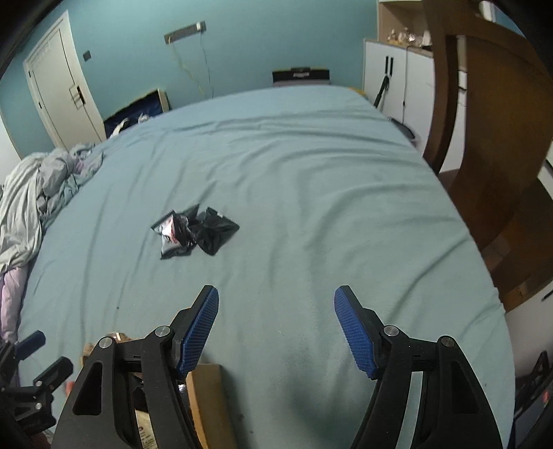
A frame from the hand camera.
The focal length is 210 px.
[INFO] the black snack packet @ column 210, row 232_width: 6.0 cm
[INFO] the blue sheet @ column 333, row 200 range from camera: 34.3 cm
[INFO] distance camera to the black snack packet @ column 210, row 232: 30.6 cm
